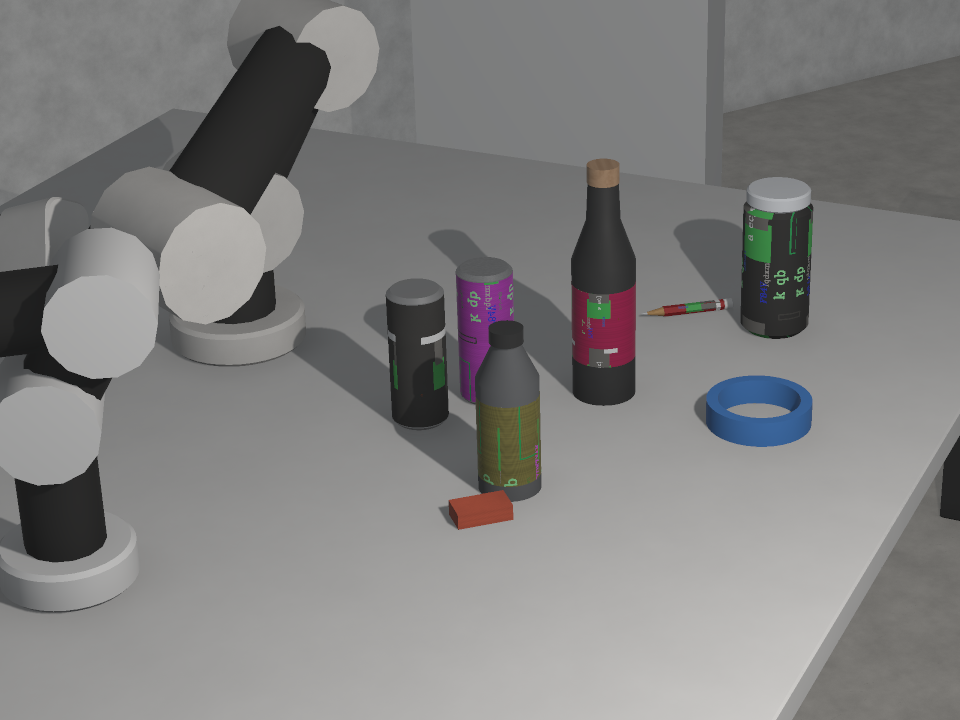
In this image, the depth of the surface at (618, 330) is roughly 6.5 feet.
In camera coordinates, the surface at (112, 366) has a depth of 5.4 feet.
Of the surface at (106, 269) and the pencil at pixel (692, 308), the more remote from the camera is the pencil at pixel (692, 308).
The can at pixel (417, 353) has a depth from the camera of 6.4 feet.
